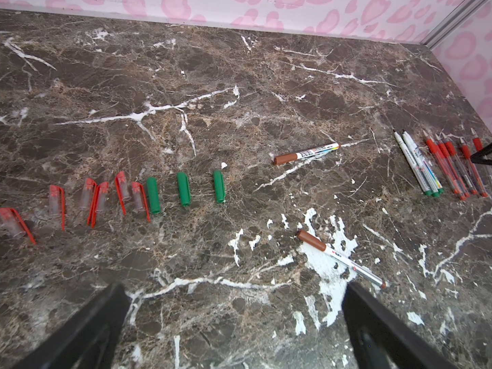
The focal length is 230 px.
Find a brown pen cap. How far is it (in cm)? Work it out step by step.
Location: (303, 235)
Edge pixels: (298, 232), (325, 248)
Apparent size = √((325 − 298)² + (248 − 232)²) = 31 px
Real size ≈ 4.5 cm
Depth = focal length × real size / apparent size = 230 × 4.5 / 31 = 33.4 cm
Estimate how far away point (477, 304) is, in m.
0.363
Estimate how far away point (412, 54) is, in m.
0.653
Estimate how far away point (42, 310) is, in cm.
22.3
